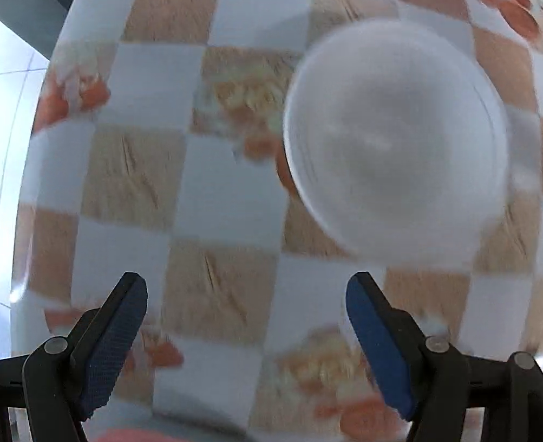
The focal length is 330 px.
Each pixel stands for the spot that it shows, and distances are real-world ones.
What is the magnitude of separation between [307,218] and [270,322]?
0.214 feet

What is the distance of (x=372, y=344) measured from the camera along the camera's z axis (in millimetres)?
90

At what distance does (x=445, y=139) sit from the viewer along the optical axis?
0.630 ft

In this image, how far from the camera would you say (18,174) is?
0.761 meters

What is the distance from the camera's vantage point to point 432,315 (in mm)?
191

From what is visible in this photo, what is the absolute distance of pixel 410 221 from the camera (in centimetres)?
19.2

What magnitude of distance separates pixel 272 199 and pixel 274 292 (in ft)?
0.177

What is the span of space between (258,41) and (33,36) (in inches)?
25.75

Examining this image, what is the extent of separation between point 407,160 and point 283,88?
89mm

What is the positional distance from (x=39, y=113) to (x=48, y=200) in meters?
0.069

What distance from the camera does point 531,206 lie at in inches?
7.52

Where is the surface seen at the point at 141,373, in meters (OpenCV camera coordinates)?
(-0.084, 0.103, 0.193)

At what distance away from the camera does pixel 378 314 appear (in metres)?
0.089

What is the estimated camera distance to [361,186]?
0.193m

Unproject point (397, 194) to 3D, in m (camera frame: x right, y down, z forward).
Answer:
(0.077, -0.015, 0.193)

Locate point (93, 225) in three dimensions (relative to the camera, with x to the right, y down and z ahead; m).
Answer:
(-0.115, 0.005, 0.194)

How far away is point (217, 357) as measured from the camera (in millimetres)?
193

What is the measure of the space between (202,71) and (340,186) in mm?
113
